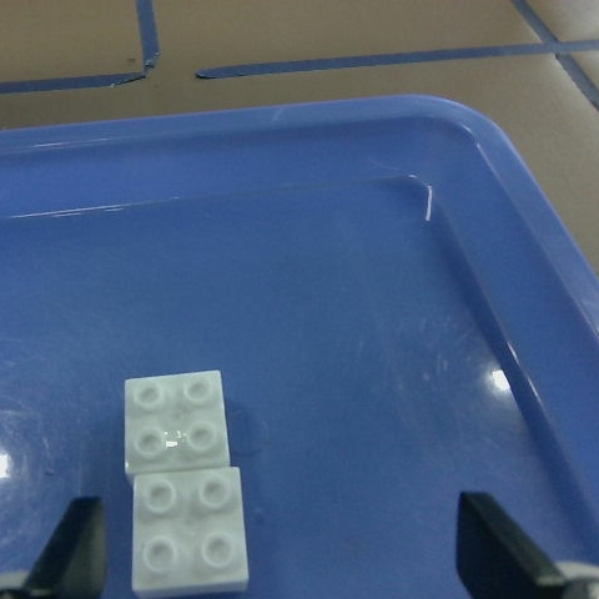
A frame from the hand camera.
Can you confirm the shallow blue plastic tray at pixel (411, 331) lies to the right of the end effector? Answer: Yes.
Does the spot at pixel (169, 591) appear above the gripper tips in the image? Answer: No.
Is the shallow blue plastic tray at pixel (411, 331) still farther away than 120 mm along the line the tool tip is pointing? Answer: No.
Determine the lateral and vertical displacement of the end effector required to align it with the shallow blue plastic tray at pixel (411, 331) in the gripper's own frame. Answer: 57 mm right, 37 mm up.
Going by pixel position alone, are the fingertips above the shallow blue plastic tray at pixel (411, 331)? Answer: No.
